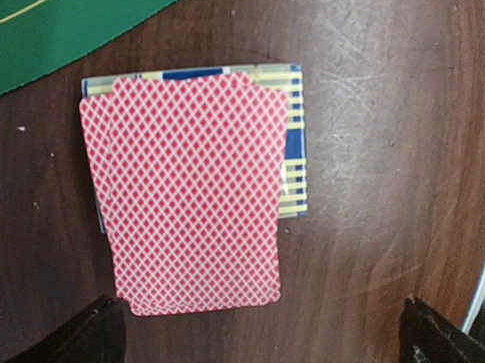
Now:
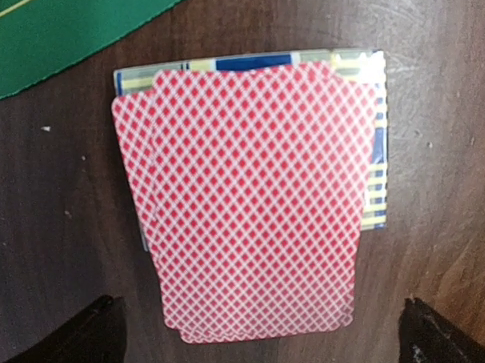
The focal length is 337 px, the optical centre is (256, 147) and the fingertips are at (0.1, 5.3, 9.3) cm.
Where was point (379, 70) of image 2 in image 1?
[297, 81]
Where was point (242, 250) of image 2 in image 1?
[180, 226]
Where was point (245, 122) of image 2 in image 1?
[182, 119]
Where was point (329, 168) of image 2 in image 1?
[249, 158]
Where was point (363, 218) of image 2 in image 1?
[284, 205]
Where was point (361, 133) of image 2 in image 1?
[275, 129]
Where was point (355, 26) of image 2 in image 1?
[282, 46]
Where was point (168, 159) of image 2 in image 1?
[122, 148]
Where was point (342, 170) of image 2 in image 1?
[260, 159]
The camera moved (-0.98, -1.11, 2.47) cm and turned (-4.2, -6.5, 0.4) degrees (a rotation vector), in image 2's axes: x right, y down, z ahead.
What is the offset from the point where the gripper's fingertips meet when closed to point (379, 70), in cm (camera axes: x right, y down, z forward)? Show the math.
Same point in image 1: (297, 81)
Lens distortion: too large to triangulate
Estimated depth ≈ 10.5 cm
Right of the camera ≈ 4.1 cm
Down from the camera ≈ -2.5 cm
Offset = (right, down, depth) - fingertips = (4.1, -2.5, 10.5) - (0.1, 5.3, 9.3) = (4.0, -7.8, 1.2) cm
Would closing now pinch that exact spot? no
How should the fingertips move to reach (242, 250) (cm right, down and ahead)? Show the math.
Same point in image 1: (180, 226)
Lens distortion: small
With the camera's turn undone = (180, 226) rotated by (4.2, 6.5, -0.4) degrees = (221, 199)
Shift in y = 199 - 250 = -51 px
Pixels from centre = 199 - 147 = 52 px
Depth = (focal length × move down - pixels from centre × move ahead) / shift = (337 × (-1.11) - 52 × 2.47) / (-51) = (-374.07 - 128.44) / (-51) = -502.51 / (-51) = 9.9 cm
Right of the camera = (x - centre x) × depth / focal length = (242 - 256) × 9.9 / 337 = -0.4 cm
Down from the camera = (y - centre y) × depth / focal length = (250 - 147) × 9.9 / 337 = 3.0 cm
Offset = (right, down, depth) - fingertips = (-0.4, 3.0, 9.9) - (0.1, 5.3, 9.3) = (-0.5, -2.3, 0.6) cm
Would closing now pinch that exact spot? maybe
